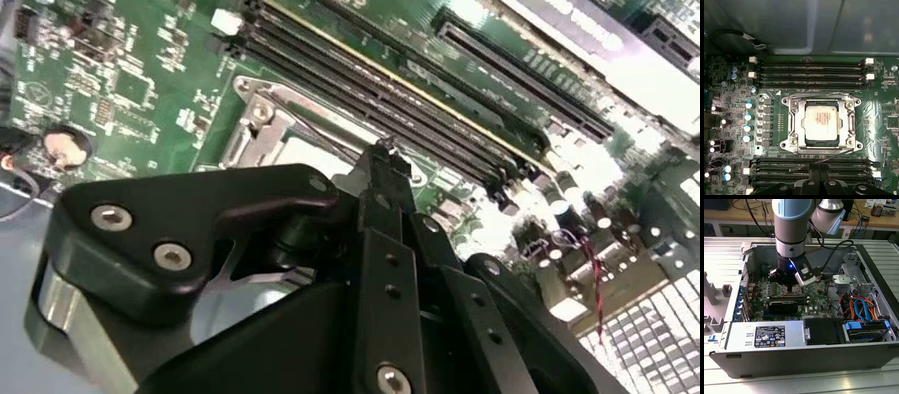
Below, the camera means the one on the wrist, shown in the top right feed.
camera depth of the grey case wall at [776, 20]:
17 centimetres
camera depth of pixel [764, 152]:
21 centimetres
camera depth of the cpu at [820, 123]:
21 centimetres
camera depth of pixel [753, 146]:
21 centimetres
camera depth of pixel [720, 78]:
23 centimetres
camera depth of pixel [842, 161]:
20 centimetres
